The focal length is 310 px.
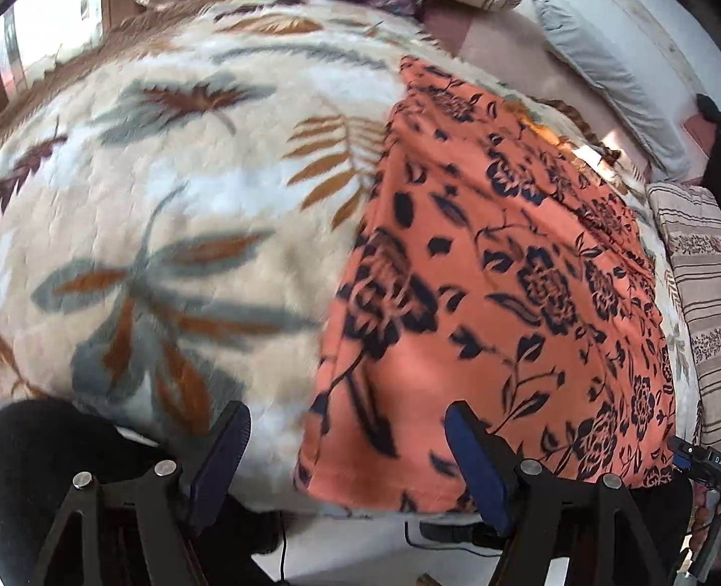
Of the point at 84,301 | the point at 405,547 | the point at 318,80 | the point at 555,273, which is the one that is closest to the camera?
the point at 84,301

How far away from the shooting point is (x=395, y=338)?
147 mm

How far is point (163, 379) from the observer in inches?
4.56

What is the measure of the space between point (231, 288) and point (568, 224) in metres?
0.290

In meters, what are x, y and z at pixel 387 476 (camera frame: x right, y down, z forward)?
(0.013, 0.084, 0.126)

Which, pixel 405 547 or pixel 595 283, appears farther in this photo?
pixel 405 547

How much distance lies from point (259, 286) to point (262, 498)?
117 millimetres

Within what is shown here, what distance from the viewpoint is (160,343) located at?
11.9 centimetres

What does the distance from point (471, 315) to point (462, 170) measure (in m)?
0.132

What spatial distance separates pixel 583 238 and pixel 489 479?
0.281m

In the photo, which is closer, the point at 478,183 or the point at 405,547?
the point at 478,183

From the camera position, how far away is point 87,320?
0.108 meters

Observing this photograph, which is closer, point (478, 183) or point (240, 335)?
point (240, 335)

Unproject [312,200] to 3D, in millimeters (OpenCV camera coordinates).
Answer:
(-27, -53, 172)

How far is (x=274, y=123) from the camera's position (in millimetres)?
201

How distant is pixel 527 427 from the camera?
15.7 centimetres

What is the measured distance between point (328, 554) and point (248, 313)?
53.3 cm

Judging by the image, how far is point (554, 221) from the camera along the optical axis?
9.58 inches

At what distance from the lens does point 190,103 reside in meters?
0.186

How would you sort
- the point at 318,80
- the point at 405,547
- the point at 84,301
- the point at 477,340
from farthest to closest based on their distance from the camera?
the point at 405,547
the point at 318,80
the point at 477,340
the point at 84,301

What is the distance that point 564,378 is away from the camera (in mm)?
178

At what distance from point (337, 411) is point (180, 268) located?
10.2cm

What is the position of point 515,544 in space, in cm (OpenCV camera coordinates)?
(3.3, 5.1, 4.2)
